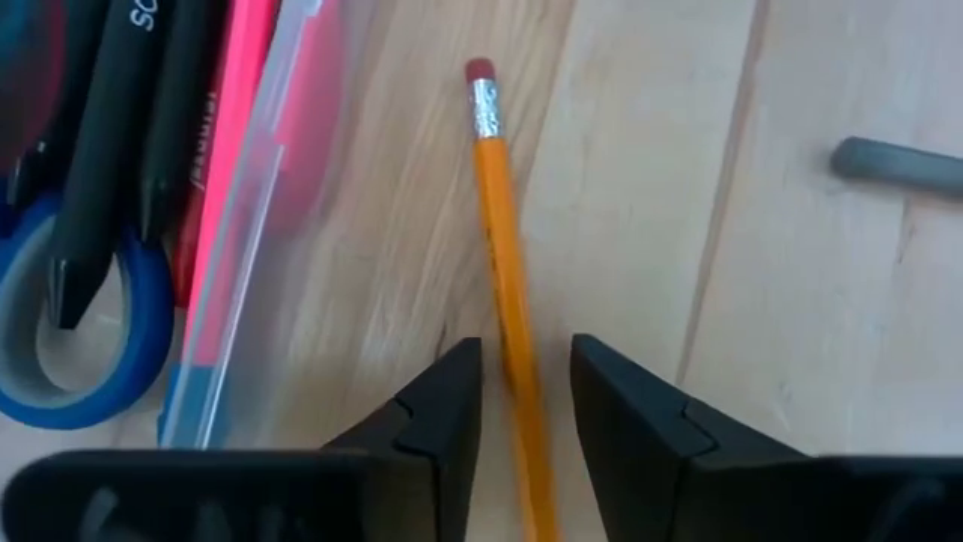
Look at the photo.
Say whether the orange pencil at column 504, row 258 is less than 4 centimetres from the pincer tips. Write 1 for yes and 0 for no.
1

